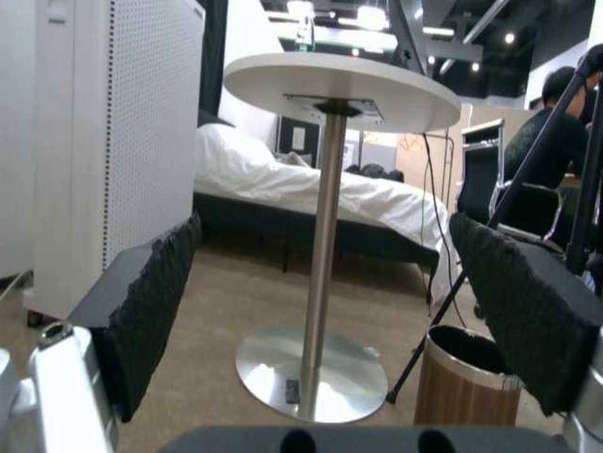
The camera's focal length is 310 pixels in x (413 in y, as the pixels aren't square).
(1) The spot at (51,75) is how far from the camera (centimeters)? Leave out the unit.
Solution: 97.7
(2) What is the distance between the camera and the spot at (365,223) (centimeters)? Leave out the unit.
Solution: 208.3
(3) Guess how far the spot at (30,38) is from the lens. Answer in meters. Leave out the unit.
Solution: 1.262
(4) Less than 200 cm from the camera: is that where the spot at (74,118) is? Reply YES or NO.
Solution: YES
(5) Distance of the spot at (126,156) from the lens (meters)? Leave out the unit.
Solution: 1.044
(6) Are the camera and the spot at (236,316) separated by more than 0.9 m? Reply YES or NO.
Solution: YES
